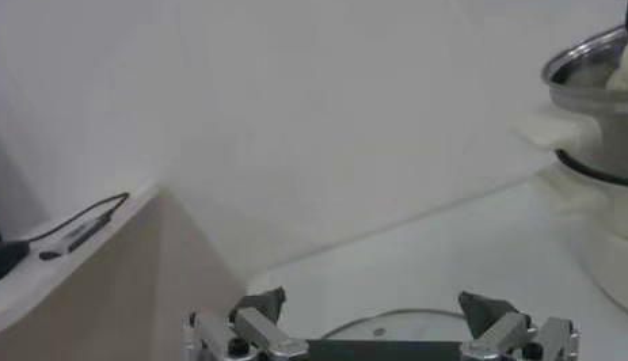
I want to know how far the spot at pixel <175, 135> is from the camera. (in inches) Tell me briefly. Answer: The range from the camera to the spot at pixel <175, 135> is 27.8in.
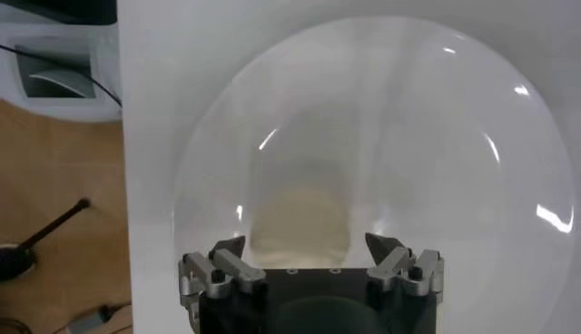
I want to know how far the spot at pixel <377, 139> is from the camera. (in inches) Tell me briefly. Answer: The range from the camera to the spot at pixel <377, 139> is 9.3in.
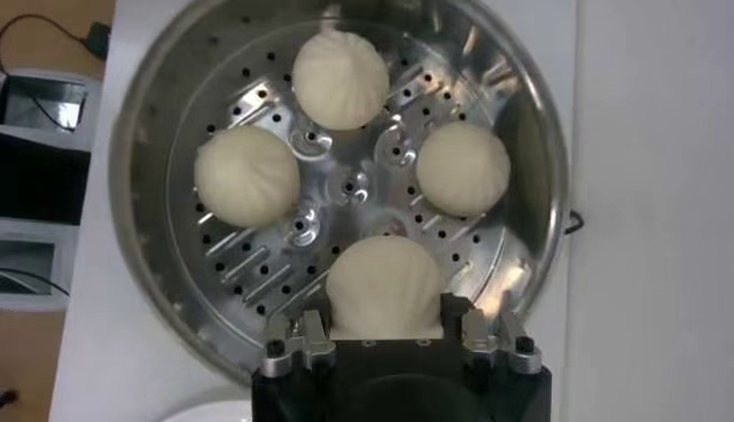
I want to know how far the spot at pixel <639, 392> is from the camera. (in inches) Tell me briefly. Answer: The range from the camera to the spot at pixel <639, 392> is 19.1in.
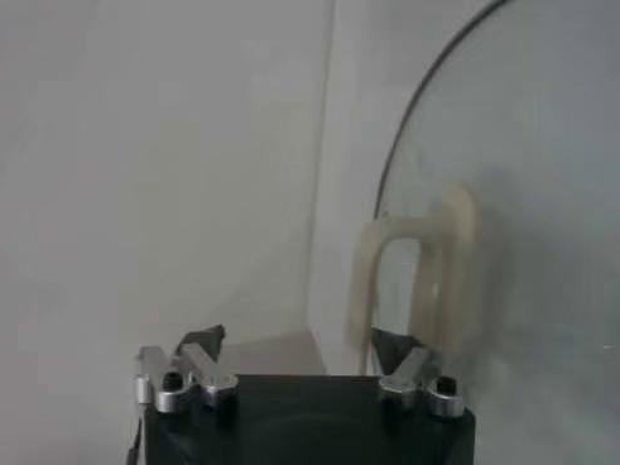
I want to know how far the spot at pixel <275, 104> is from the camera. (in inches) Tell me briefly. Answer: The range from the camera to the spot at pixel <275, 104> is 19.6in.
